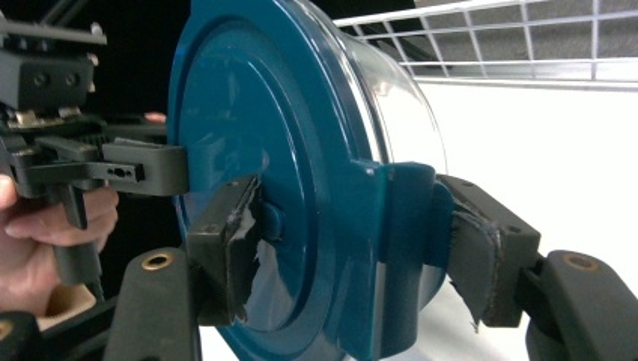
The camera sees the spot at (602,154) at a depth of 31.0cm.
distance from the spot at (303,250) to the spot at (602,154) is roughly 35.9cm
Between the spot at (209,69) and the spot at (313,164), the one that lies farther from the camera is the spot at (209,69).
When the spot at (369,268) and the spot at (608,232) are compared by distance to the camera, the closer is the spot at (369,268).
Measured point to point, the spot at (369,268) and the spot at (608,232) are 31.8cm apart.
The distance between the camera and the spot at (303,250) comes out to 8.5cm.
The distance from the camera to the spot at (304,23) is 7.8cm.
